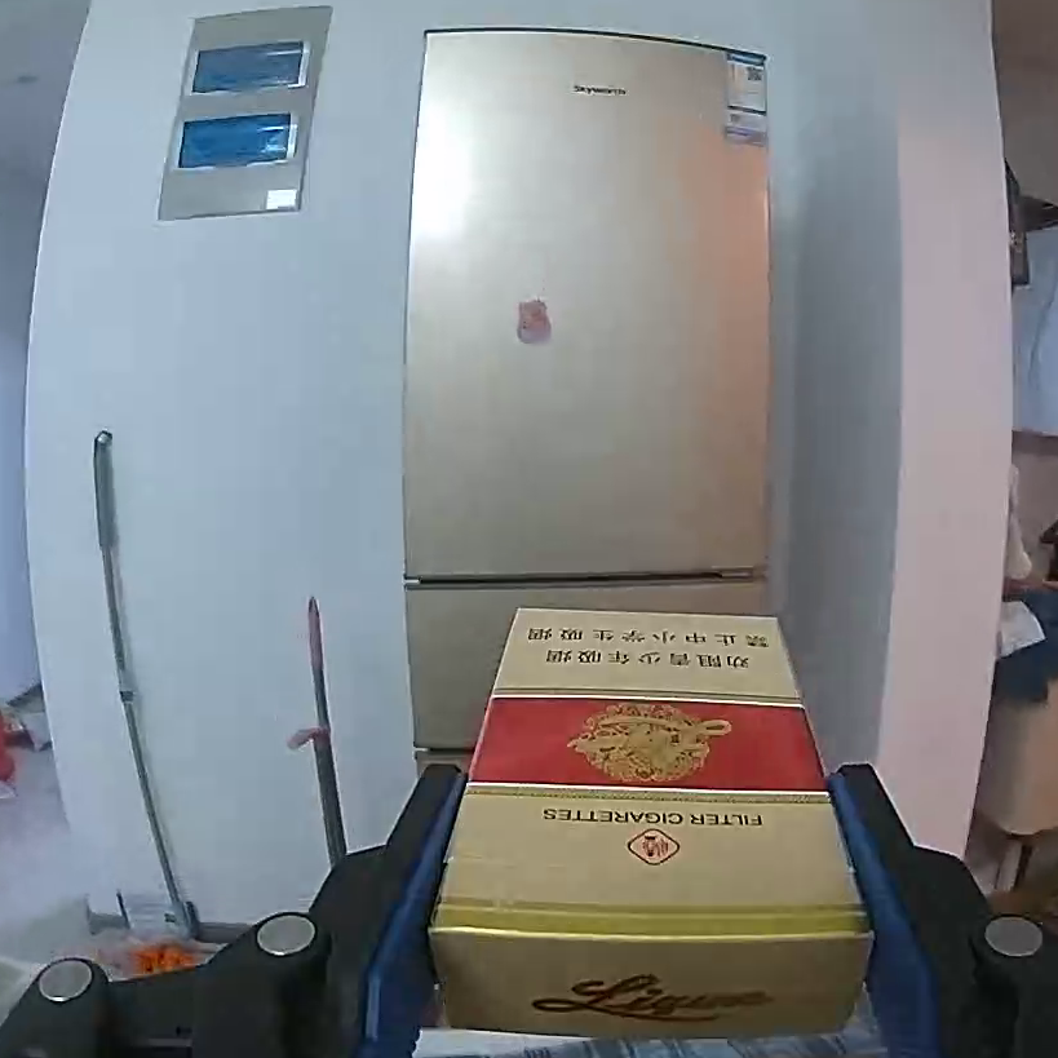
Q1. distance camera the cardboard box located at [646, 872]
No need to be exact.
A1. That's 4 in.

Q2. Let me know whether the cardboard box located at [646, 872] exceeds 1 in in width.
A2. yes

